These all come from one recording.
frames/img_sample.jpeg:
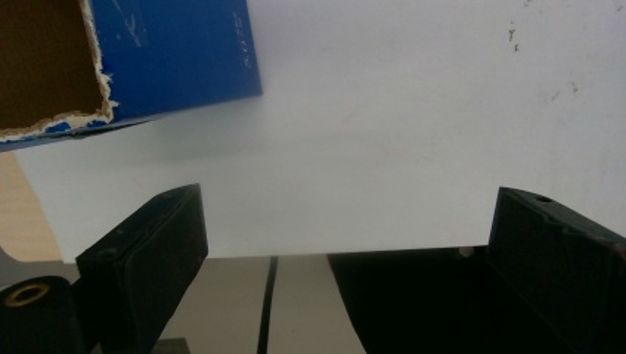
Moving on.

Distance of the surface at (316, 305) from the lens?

115.0 cm.

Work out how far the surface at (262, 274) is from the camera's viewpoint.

114.9 cm.

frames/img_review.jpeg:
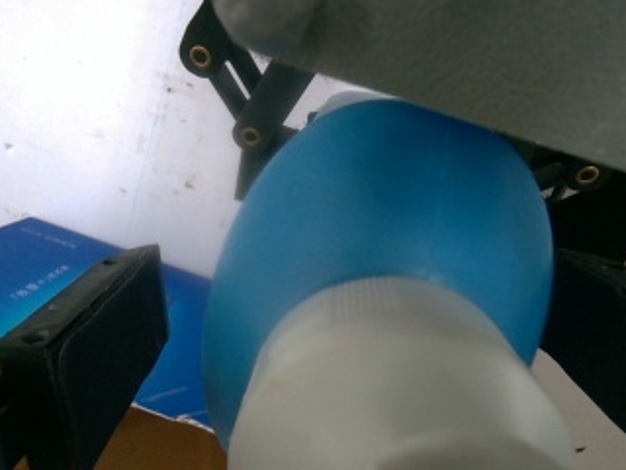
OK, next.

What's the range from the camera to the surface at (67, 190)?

36.1 cm.

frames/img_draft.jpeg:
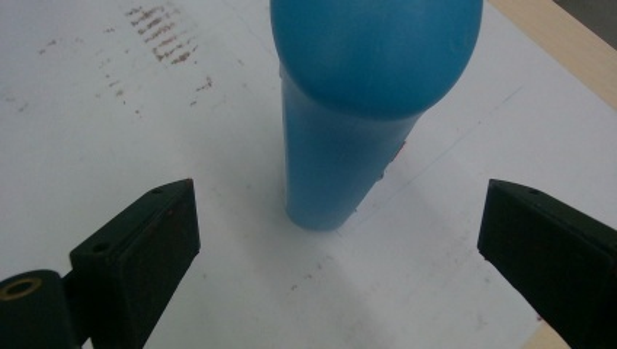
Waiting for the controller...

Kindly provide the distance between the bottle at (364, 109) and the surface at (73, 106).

25.2 cm.

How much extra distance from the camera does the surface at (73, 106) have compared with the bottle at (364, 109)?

16.3 cm.

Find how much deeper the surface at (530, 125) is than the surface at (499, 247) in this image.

16.7 cm.

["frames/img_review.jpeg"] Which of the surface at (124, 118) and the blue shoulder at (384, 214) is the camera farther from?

The surface at (124, 118).

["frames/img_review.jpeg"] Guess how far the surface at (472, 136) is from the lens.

7.2 cm.

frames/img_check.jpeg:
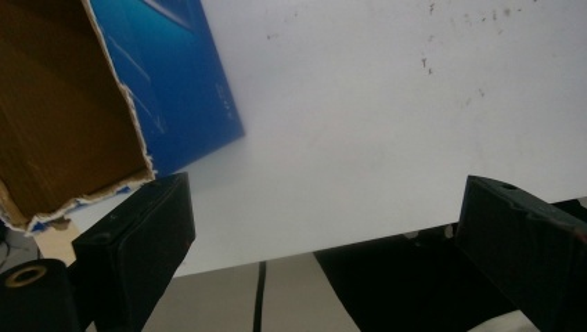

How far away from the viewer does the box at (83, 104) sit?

23.0 cm.

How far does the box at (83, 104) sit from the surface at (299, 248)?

24.0 cm.

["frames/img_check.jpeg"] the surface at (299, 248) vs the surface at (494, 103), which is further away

The surface at (299, 248).

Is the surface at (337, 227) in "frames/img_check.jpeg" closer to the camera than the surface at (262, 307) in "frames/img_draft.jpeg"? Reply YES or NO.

NO.

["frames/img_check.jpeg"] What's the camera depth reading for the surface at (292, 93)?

28.9 cm.

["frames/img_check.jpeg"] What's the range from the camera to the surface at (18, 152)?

18.1 cm.

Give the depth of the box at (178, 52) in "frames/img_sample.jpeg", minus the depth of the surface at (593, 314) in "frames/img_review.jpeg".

4.8 cm.

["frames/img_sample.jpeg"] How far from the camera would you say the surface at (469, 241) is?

26.7 cm.

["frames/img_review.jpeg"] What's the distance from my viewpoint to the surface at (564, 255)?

8.6 cm.

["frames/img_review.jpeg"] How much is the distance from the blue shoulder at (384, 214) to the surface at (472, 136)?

2.4 cm.

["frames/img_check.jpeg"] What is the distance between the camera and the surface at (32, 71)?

20.1 cm.

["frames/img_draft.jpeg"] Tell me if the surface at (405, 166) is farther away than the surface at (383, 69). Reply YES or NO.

YES.

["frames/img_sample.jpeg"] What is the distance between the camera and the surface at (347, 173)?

25.9 cm.

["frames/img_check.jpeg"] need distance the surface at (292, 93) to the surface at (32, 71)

19.7 cm.

